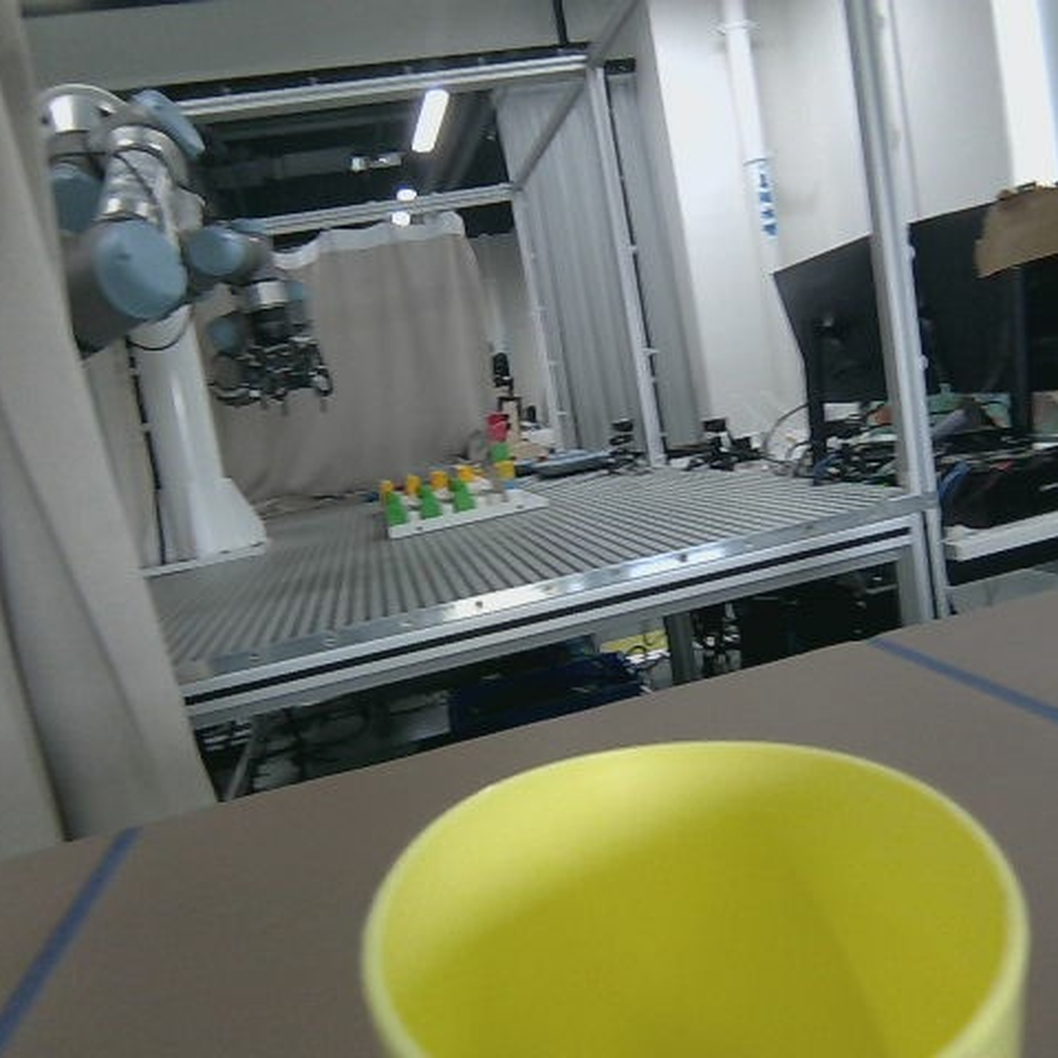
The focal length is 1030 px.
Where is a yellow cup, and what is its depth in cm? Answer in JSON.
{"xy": [679, 898], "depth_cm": 15.9}
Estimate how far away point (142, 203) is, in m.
1.49
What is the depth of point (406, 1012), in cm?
11.9
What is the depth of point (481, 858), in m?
0.14
